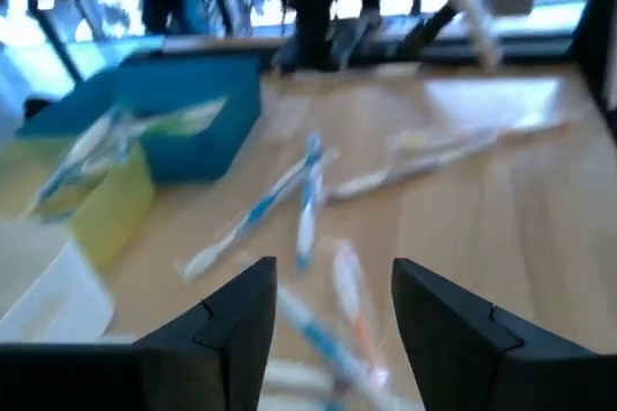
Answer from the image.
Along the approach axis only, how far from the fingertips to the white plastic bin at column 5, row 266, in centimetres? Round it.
19 centimetres

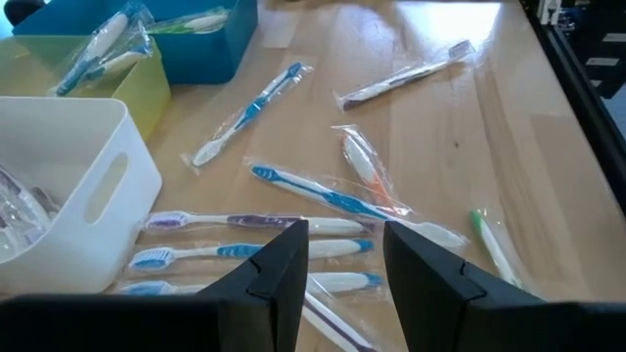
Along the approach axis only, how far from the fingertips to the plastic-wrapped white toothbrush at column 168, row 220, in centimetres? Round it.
14 centimetres

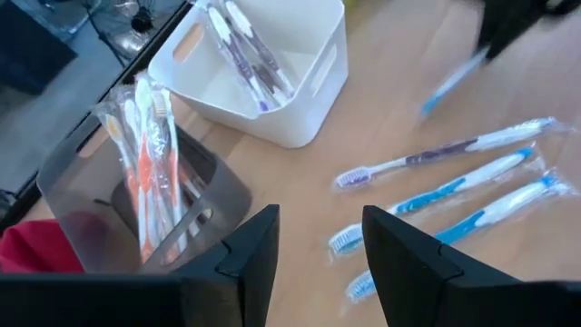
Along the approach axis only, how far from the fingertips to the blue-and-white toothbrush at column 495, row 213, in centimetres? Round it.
11 centimetres

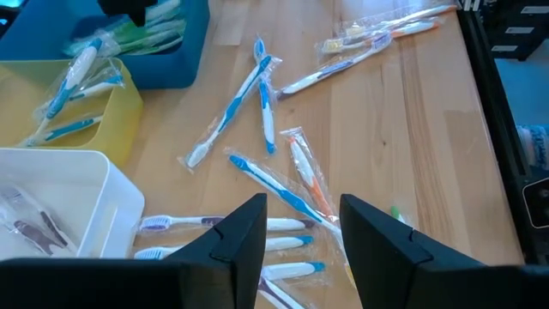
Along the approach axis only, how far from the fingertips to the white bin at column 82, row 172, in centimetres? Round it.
17 centimetres

